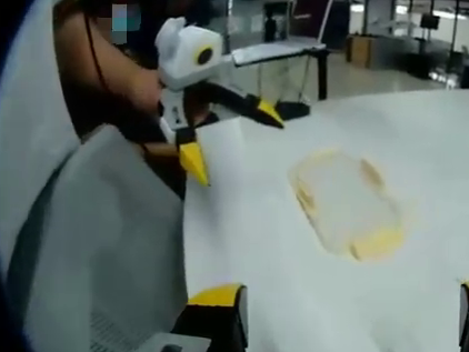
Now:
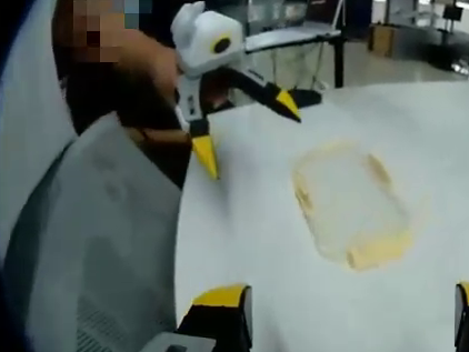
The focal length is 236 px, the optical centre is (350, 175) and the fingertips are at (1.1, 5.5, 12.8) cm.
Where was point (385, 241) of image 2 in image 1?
[383, 237]
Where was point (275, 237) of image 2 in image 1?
[280, 235]
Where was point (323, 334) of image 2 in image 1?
[336, 320]
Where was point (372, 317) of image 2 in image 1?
[379, 302]
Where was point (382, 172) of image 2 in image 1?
[375, 175]
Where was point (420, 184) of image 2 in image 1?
[410, 186]
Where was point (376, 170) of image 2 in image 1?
[368, 173]
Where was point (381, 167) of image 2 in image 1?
[374, 170]
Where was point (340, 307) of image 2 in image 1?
[349, 295]
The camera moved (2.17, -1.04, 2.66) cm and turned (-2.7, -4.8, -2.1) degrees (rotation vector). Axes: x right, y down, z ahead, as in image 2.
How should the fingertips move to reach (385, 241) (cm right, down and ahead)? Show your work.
In image 1: (383, 237)
Lens distortion: small
Corrected for the turn = (383, 237) rotated by (2.7, 4.8, 2.1) degrees = (401, 228)
Disparity in x = 401 - 385 = 16 px
Pixels from centre = 401 - 350 = 51 px
Depth = (focal length * move right - pixels from centre * move ahead) / disparity = (236 * 2.17 - 51 * 2.66) / 16 = (512.12 - 135.66) / 16 = 376.46 / 16 = 23.5 cm
Right of the camera: about 3.6 cm
Down from the camera: about 6.9 cm
From the fingertips = (right, down, depth) - fingertips = (3.6, 6.9, 23.5) - (1.1, 5.5, 12.8) = (2.5, 1.4, 10.7) cm
Is that point where the fingertips would close? no
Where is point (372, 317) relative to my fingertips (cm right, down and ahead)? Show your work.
In image 1: (379, 302)
Lens distortion: too large to triangulate
Depth by eye: about 17.4 cm
Right of the camera: about 1.9 cm
Down from the camera: about 12.1 cm
From the fingertips = (right, down, depth) - fingertips = (1.9, 12.1, 17.4) - (1.1, 5.5, 12.8) = (0.8, 6.6, 4.6) cm
Is that point where the fingertips would close? no
